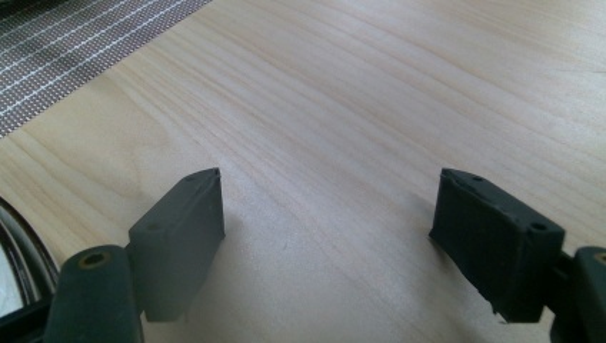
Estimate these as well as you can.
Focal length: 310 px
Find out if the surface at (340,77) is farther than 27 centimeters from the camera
no

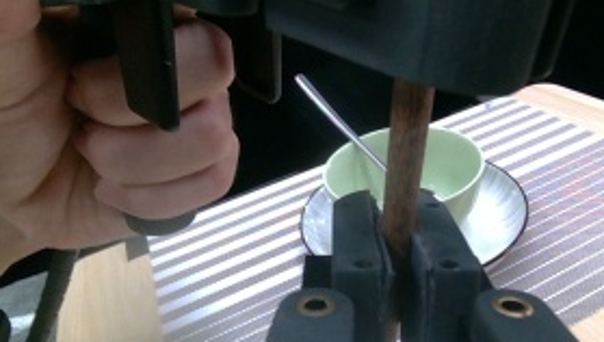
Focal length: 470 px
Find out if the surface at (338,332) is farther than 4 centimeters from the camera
yes

